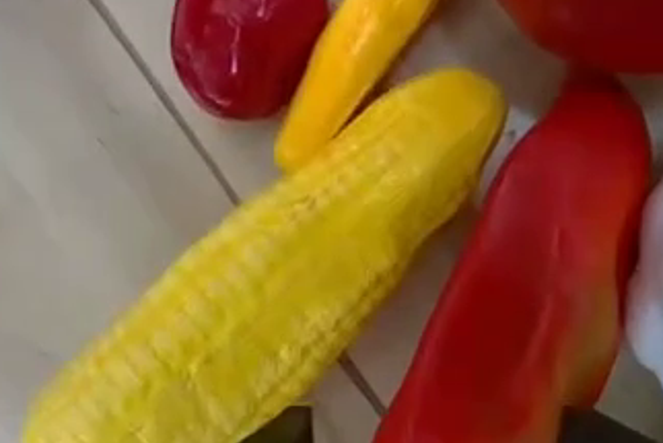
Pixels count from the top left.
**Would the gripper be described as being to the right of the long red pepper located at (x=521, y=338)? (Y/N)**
N

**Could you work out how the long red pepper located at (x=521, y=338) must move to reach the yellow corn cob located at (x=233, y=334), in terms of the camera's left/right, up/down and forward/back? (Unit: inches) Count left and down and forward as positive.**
2.1, 0.0, 0.2

